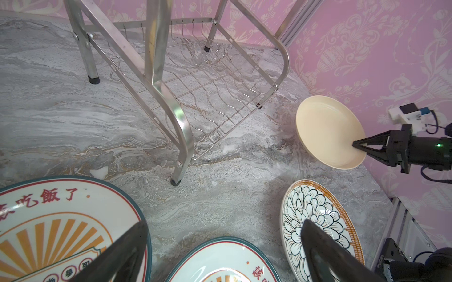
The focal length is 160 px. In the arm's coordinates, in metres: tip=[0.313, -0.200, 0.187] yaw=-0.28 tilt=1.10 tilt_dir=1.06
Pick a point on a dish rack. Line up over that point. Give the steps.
Dish rack: at (206, 83)
Going straight down, the gripper lands at: (170, 242)
Gap right in the picture ≈ 0.030 m
Gap up in the picture ≈ 0.328 m
Picture right, in the arm's axes = (cos(yaw), sin(yaw)) = (cos(-0.28), sin(-0.28)) = (0.961, -0.276)
Picture up, in the arm's axes = (-sin(yaw), cos(yaw)) = (0.276, 0.961)
Move = gap right × picture right + gap up × picture up = 0.030 × (0.961, -0.276) + 0.328 × (0.276, 0.961) = (0.119, 0.307) m
Goal = tip + move = (0.313, -0.200) + (0.119, 0.307) = (0.432, 0.107) m
Length of the move = √(0.119² + 0.307²) = 0.329 m
Lined up before the move (within 0.02 m)? 0.329 ≥ 0.02, so no
